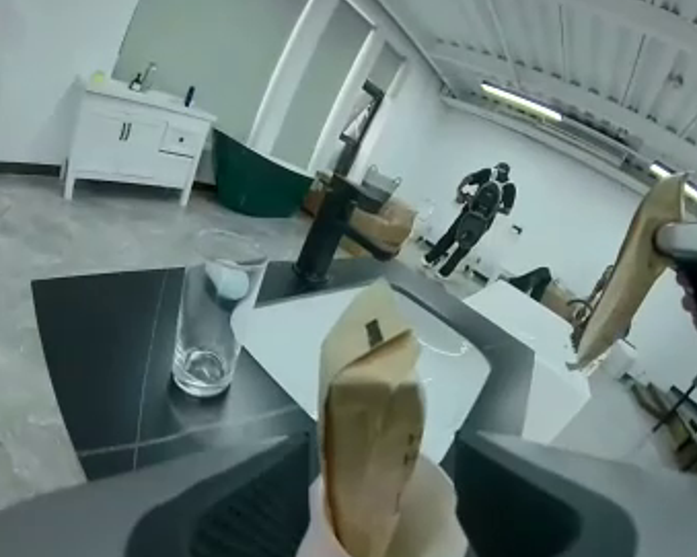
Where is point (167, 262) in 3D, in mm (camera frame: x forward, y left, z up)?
(1734, 1076, 99)

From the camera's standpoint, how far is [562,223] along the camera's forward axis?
4029 millimetres

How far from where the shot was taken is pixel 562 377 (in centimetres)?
119.5

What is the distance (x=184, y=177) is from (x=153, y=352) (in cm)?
257.8

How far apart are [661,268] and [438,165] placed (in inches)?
215.88

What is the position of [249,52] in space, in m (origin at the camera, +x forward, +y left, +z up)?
(2.603, 1.002, 2.191)

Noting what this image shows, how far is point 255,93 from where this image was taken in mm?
2934

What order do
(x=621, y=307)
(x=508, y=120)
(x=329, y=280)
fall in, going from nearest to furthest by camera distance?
(x=621, y=307), (x=329, y=280), (x=508, y=120)

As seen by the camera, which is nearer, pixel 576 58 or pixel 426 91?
pixel 576 58

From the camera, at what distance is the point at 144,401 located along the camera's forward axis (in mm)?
222

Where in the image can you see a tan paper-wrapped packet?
[373,442]

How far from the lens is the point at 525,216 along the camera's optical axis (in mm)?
4375

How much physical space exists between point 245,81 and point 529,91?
3.487 meters

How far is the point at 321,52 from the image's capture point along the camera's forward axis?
309.5 cm

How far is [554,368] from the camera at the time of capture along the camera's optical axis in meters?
1.238

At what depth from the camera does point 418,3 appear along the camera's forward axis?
2828 mm

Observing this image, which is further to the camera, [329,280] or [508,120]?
[508,120]

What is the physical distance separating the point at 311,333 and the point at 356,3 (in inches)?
160.00
